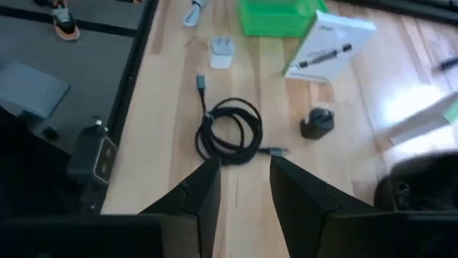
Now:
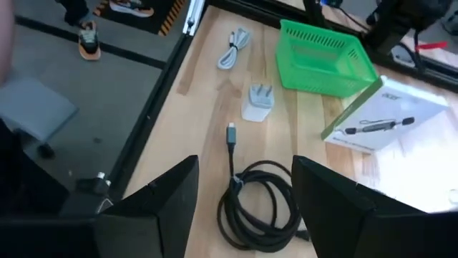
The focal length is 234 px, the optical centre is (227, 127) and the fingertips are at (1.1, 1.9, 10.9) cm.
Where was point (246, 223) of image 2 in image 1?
[219, 146]
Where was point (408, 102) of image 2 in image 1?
[342, 31]
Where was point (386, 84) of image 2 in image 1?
[320, 18]
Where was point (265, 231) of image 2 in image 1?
[235, 150]
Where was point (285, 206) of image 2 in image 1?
[249, 131]
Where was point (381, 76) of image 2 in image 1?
[316, 11]
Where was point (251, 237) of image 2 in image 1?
[224, 155]
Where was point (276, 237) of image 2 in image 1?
[243, 153]
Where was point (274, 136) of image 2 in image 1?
[239, 78]
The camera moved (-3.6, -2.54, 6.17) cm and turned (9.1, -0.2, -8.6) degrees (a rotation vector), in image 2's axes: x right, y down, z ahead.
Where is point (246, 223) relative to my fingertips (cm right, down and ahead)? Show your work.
Same point in image 1: (219, 146)
Lens distortion: small
Without the rotation = (219, 146) rotated by (-9.1, 0.2, 8.6) degrees = (214, 183)
Shift in y = 183 - 223 = -40 px
Pixels from centre = 183 - 127 = 56 px
Depth = (focal length × move down - pixels from centre × move ahead) / shift = (234 × (-2.54) - 56 × 6.17) / (-40) = (-594.36 - 345.52) / (-40) = -939.88 / (-40) = 23.5 cm
Right of the camera = (x - centre x) × depth / focal length = (246 - 227) × 23.5 / 234 = 1.9 cm
Down from the camera = (y - centre y) × depth / focal length = (223 - 127) × 23.5 / 234 = 9.6 cm
Offset = (right, down, depth) - fingertips = (1.9, 9.6, 23.5) - (1.1, 1.9, 10.9) = (0.8, 7.7, 12.6) cm
Between the fingers? no
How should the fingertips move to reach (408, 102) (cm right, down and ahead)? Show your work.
Same point in image 1: (342, 31)
Lens distortion: small
Without the rotation = (342, 31) rotated by (-9.1, 0.2, 8.6) degrees = (348, 89)
Shift in x = 348 - 408 = -60 px
Pixels from centre = 348 - 227 = 121 px
Depth = (focal length × move right - pixels from centre × move ahead) / shift = (234 × (-3.6) - 121 × 6.17) / (-60) = (-842.4 - 746.57) / (-60) = -1588.97 / (-60) = 26.5 cm
Right of the camera ≈ 20.8 cm
Down from the camera ≈ -2.8 cm
Offset = (right, down, depth) - fingertips = (20.8, -2.8, 26.5) - (1.1, 1.9, 10.9) = (19.7, -4.7, 15.6) cm
Between the fingers? no
